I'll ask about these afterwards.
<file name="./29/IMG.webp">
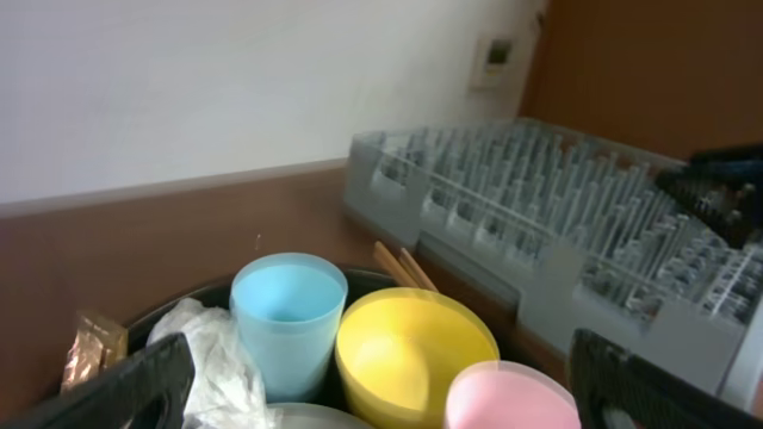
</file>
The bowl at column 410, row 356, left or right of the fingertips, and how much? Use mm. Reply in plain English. The arm's lateral step to align the jaws with the bowl at column 410, row 356 is 23 millimeters to the right.
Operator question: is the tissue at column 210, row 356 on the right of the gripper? nope
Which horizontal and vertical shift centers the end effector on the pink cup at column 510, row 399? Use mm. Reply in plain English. For a straight-on approach to the pink cup at column 510, row 399, shift the end effector 75 millimeters to the right and 122 millimeters down.
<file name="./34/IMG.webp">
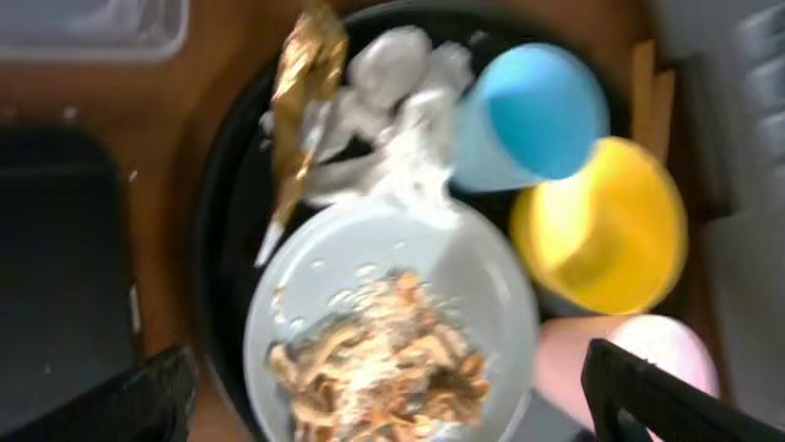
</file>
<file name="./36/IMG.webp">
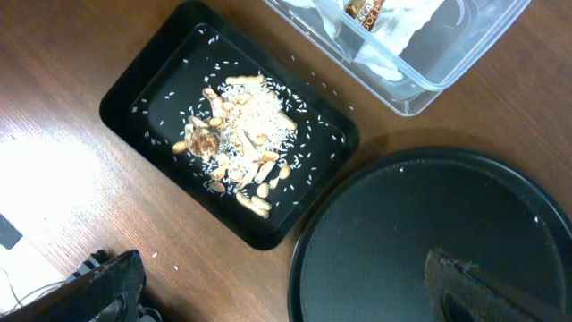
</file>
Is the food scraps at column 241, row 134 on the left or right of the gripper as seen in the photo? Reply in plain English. To reach the food scraps at column 241, row 134, the hand has to go left.
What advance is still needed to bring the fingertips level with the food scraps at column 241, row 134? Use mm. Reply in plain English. Measured along the approach axis, the fingertips are short of the food scraps at column 241, row 134 by 281 millimeters.
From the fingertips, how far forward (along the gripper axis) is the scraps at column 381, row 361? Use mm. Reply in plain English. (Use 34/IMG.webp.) The forward distance from the fingertips along the gripper's axis to the scraps at column 381, row 361 is 113 millimeters.
